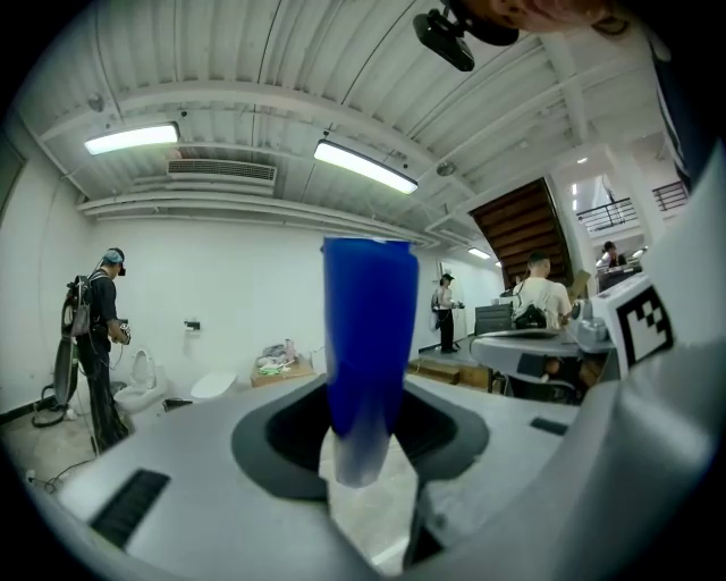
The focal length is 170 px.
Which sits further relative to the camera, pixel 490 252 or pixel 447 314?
pixel 490 252

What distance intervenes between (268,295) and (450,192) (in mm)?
2990

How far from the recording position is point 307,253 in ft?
7.86

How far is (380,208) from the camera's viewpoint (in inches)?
104.27

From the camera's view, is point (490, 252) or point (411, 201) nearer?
point (411, 201)

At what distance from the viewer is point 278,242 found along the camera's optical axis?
2.21m

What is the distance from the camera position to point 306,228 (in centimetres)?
243.8

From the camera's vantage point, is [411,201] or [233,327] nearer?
[233,327]

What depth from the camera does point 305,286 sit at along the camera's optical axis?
2.32m

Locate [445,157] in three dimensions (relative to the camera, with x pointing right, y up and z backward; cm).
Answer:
(83.5, 134.4, -135.9)

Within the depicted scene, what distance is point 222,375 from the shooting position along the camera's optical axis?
4.935 feet

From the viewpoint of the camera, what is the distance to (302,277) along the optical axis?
231.6 centimetres

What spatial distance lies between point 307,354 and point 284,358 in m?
0.47

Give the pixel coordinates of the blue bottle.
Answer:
(369, 330)

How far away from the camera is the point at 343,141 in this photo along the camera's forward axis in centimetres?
139.6

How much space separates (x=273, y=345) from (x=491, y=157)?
3.57m

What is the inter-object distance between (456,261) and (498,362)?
4.95 metres

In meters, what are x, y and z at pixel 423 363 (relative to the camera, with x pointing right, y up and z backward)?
(1.044, -1.242, -2.676)
